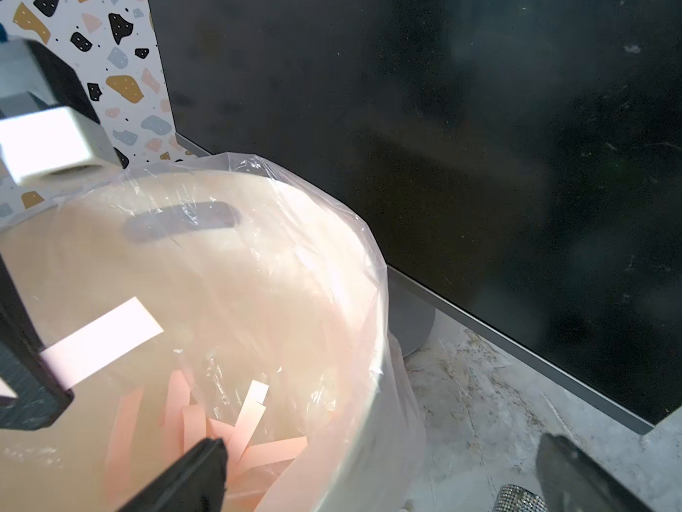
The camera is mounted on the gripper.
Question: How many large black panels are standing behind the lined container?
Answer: There is one large black panel.

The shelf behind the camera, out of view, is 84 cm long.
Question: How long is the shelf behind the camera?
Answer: 84 cm

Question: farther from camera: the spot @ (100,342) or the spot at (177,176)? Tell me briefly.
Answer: The spot at (177,176), by depth.

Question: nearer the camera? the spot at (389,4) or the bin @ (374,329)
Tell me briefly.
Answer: The bin @ (374,329) is nearer the lens.

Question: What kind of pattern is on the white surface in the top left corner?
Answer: Multicoloured terrazzo-like chips

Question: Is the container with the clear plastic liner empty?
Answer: No, there are some strips inside it.

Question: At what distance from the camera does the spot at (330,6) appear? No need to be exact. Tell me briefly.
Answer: Approximately 0.26 metres.

